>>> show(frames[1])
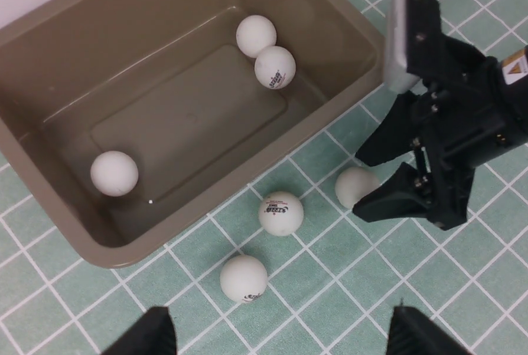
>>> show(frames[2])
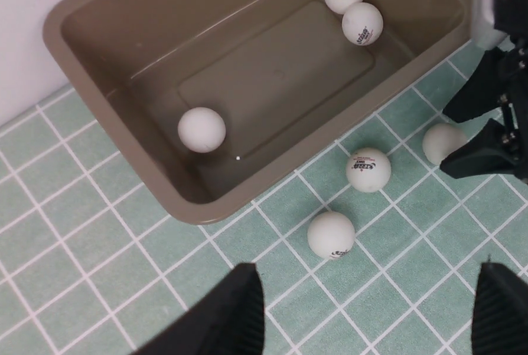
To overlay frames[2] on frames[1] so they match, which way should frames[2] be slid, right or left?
Left.
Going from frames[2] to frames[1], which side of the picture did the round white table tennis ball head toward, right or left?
Left.
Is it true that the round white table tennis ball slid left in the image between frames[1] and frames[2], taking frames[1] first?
No.
